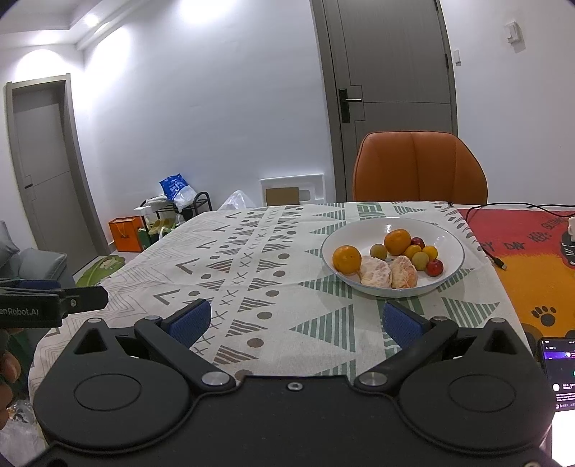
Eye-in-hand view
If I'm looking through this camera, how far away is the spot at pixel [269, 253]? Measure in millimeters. around 456 mm
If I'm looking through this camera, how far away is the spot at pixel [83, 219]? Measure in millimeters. around 2204 mm
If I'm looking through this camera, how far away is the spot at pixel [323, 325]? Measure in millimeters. around 294 mm
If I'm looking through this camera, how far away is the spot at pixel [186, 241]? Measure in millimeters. around 569 mm
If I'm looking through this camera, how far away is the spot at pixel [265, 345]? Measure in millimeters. around 277 mm
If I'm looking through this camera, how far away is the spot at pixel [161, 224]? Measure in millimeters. around 2130 mm
